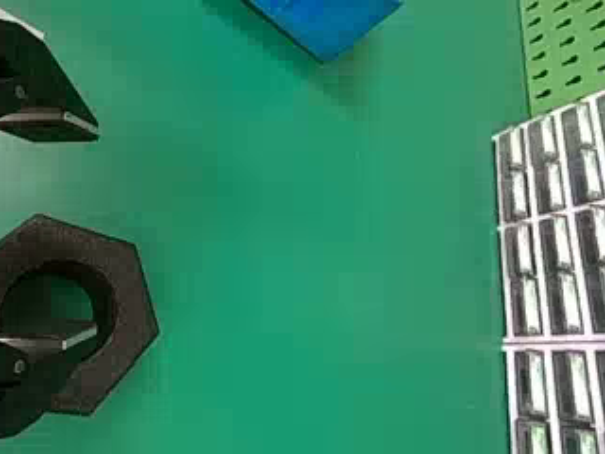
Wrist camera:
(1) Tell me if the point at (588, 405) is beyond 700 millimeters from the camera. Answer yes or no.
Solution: no
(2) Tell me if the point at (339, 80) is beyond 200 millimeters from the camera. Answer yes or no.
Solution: yes
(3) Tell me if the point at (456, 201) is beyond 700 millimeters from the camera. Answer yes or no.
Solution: no
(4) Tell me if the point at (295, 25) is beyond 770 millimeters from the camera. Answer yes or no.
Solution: no
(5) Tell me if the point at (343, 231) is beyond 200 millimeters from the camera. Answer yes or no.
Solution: yes
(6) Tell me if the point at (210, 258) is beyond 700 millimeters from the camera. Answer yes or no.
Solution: no
